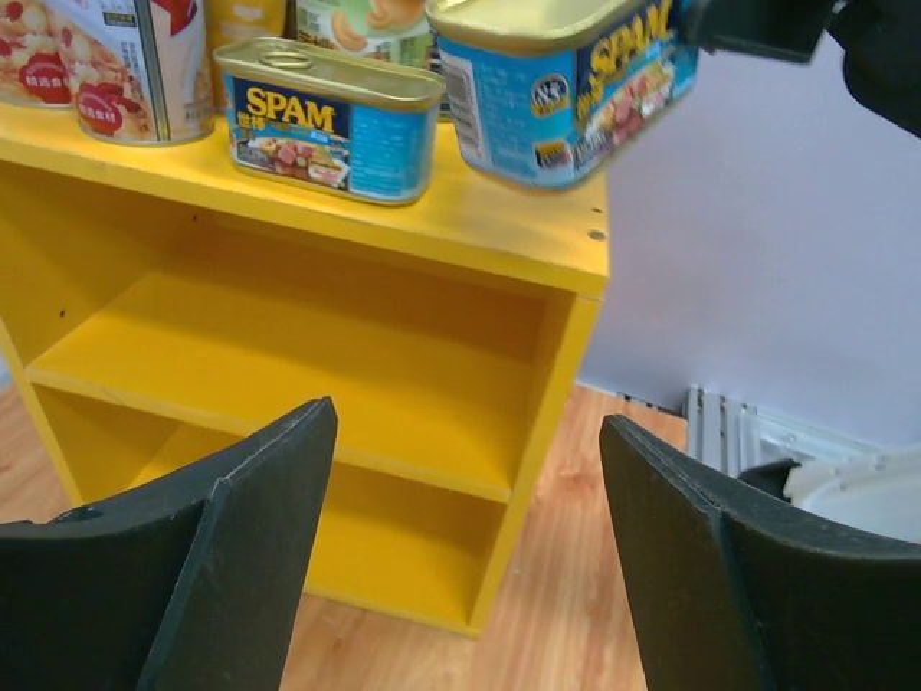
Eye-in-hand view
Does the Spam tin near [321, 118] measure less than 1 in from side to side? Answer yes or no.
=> No
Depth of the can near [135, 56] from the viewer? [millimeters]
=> 250
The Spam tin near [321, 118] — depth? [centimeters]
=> 24.3
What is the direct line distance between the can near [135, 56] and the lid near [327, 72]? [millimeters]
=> 87
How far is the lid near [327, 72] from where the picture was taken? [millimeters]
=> 250
